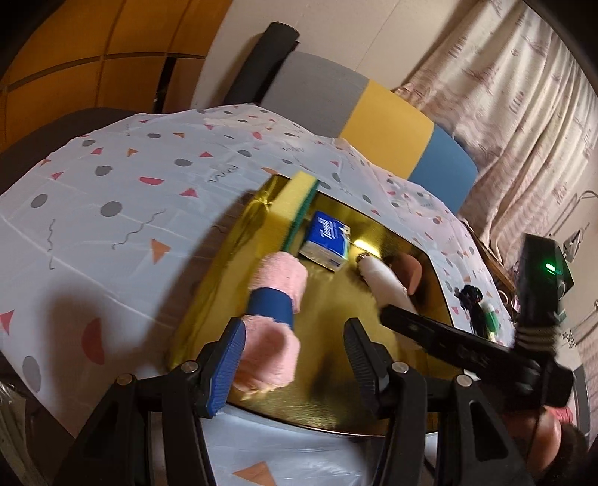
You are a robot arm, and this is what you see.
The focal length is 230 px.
Measured across, the blue tissue pack @ 327,242 comes to 54 millimeters.
From the blue tissue pack @ 327,242 to the gold tray @ 322,397 it is 163 millimeters.
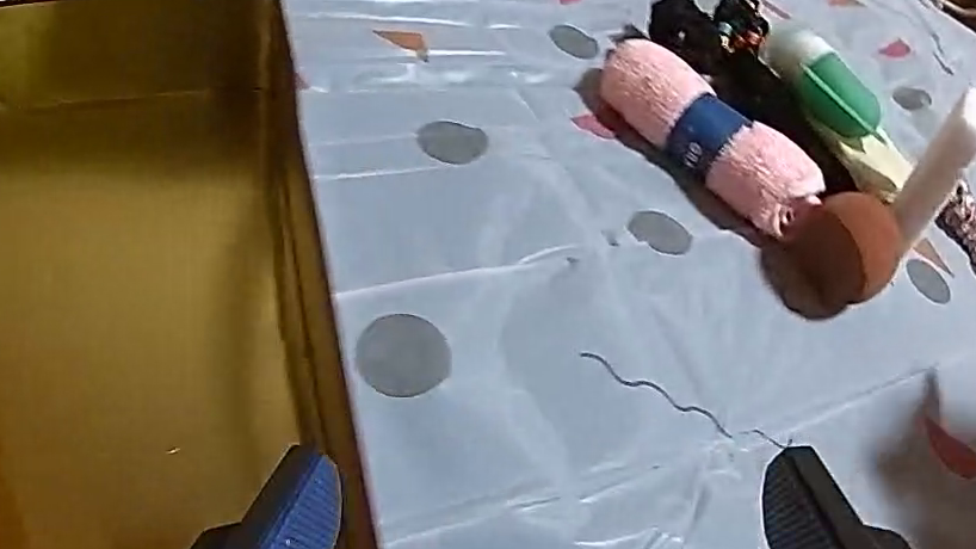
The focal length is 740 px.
Measured across, the pink fuzzy roll @ 748,164 comes to 36 millimeters.
From the amber tray @ 6,433 to the pink fuzzy roll @ 748,164 it is 310 millimeters.
